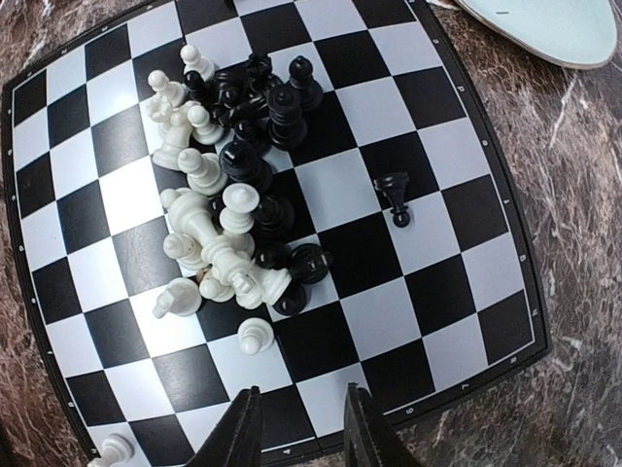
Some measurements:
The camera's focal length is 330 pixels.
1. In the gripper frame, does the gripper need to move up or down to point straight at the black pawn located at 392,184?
Move up.
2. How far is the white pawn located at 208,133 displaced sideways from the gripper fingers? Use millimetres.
Approximately 43 mm left.
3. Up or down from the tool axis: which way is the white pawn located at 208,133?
Shift up.
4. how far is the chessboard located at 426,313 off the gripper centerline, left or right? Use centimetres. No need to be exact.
6 cm right, more or less.
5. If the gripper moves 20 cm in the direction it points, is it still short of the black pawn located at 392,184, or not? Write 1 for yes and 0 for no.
0
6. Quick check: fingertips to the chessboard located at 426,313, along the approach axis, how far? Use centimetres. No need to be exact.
Estimated 5 cm.
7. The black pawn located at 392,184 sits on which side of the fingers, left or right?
I'd say right.
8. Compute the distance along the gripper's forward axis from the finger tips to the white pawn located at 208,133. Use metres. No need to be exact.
0.09 m in the pointing direction.
